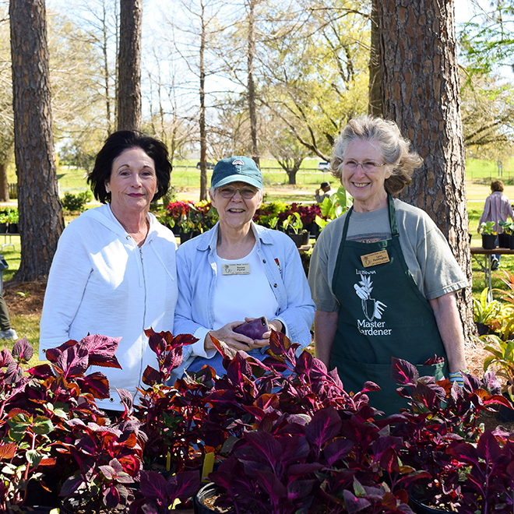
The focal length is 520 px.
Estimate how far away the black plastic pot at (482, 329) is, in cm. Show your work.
Edge pixels: (477, 328), (490, 328)
Physical span ≈ 14.3 cm
Span in pixels = 490 − 477 = 13 px
Depth = focal length × physical span ÷ span in pixels = 520 × 14.3 ÷ 13 = 572.0 cm
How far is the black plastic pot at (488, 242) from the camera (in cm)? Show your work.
Edge pixels: (489, 234), (489, 249)
Physical span ≈ 22.7 cm
Span in pixels = 249 − 234 = 15 px
Depth = focal length × physical span ÷ span in pixels = 520 × 22.7 ÷ 15 = 786.9 cm
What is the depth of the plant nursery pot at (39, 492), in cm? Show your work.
Edge pixels: (47, 473), (47, 511)
Physical span ≈ 7.5 cm
Span in pixels = 511 − 473 = 38 px
Depth = focal length × physical span ÷ span in pixels = 520 × 7.5 ÷ 38 = 102.6 cm
